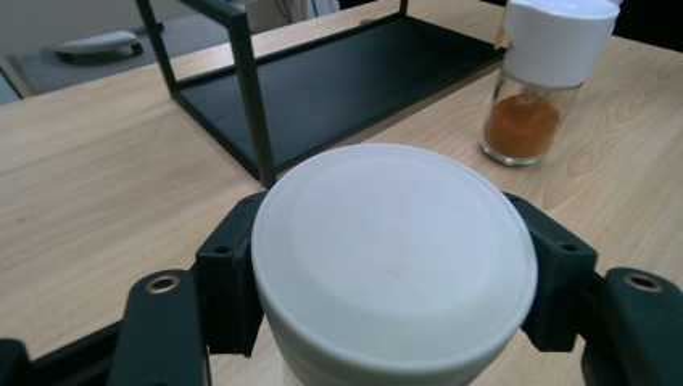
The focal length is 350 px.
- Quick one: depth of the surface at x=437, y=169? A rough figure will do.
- 0.09m
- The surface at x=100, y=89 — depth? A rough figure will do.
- 0.45m
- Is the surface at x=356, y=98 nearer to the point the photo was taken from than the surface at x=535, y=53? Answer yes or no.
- No
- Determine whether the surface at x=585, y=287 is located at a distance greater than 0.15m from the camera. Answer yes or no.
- No
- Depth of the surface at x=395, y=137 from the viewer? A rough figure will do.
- 0.38m
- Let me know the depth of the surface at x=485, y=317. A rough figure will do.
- 0.06m
